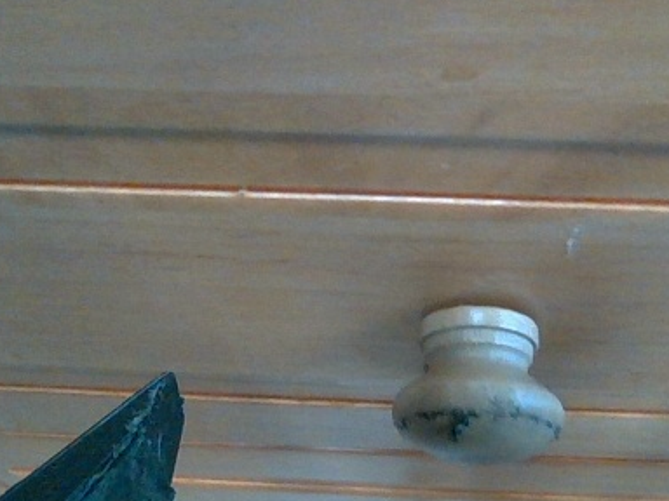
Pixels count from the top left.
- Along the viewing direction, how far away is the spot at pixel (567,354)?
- About 10.6 centimetres
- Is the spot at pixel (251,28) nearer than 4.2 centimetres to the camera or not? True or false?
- False
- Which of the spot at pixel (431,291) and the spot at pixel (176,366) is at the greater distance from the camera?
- The spot at pixel (176,366)
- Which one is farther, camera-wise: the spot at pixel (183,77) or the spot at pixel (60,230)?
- The spot at pixel (60,230)
